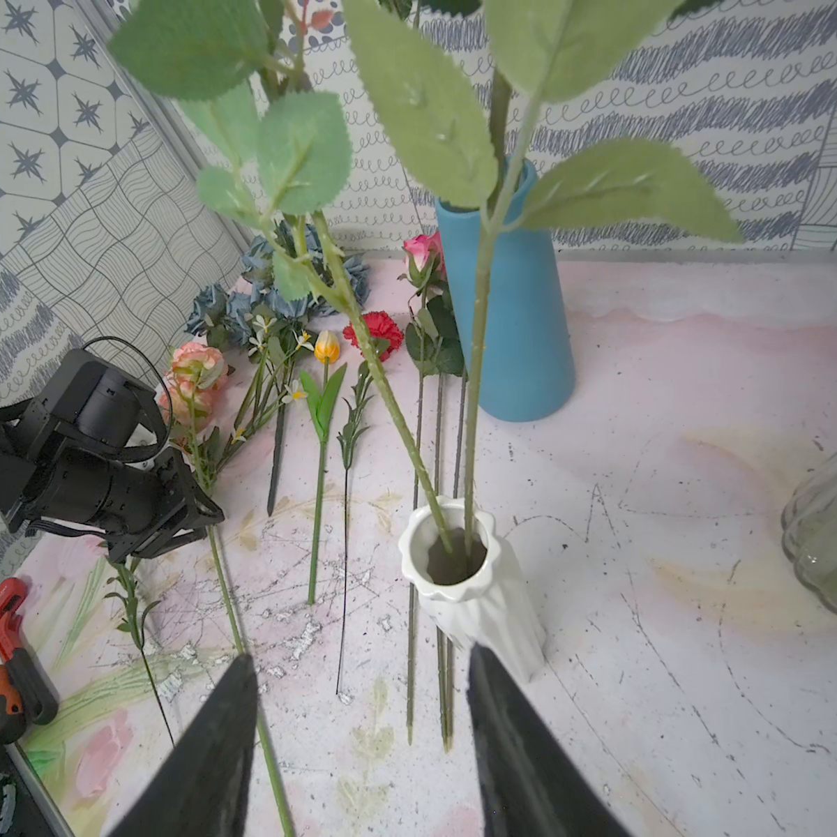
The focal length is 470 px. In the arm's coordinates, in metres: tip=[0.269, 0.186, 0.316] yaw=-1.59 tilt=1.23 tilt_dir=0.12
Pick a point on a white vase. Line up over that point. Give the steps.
White vase: pixel (476, 601)
Where the gripper would land: (532, 810)
Error right in the picture ≈ 0.008 m (measured parallel to the ground, though from here the point appears left of the landing spot)
Error up in the picture ≈ 0.063 m
Picture right, in the arm's axes = (cos(yaw), sin(yaw)) = (cos(-1.59), sin(-1.59)) = (-0.019, -1.000)
Picture up, in the arm's axes = (-sin(yaw), cos(yaw)) = (1.000, -0.019)
Move = error right · picture right + error up · picture up = 0.008 · (-0.019, -1.000) + 0.063 · (1.000, -0.019) = (0.063, -0.009) m
Target = tip + move = (0.269, 0.186) + (0.063, -0.009) = (0.332, 0.177) m
Length of the move = √(0.063² + (-0.009)²) = 0.064 m
Lined up already (within 0.02 m)? 0.064 ≥ 0.02, so no
